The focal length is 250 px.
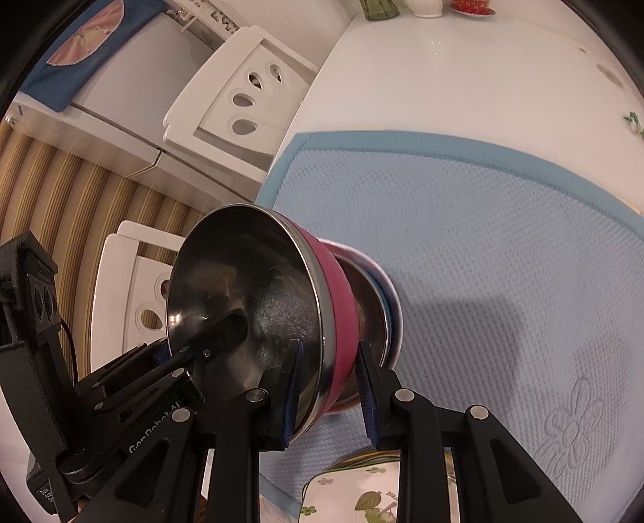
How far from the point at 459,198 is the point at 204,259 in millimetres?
237

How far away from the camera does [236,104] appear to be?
1.229 feet

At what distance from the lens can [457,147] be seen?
8.77 inches

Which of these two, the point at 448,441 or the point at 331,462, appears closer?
the point at 448,441

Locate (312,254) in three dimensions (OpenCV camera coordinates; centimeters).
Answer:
(-0.4, -1.2, 11.4)

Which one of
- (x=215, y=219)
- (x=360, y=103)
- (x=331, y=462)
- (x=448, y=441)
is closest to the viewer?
(x=448, y=441)

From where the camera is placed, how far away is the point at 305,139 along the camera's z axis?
32.4 cm

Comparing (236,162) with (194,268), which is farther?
(236,162)

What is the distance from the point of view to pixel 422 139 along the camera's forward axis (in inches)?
9.59

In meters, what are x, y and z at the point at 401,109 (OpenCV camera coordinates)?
(0.108, -0.236, 0.272)

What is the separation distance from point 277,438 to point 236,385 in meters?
0.10

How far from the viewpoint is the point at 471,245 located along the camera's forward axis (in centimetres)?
20.5

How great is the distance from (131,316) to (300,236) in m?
0.35

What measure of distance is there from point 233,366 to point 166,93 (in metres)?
0.90

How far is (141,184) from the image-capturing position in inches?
37.83

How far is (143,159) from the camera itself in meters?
0.58

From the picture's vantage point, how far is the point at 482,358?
7.37 inches
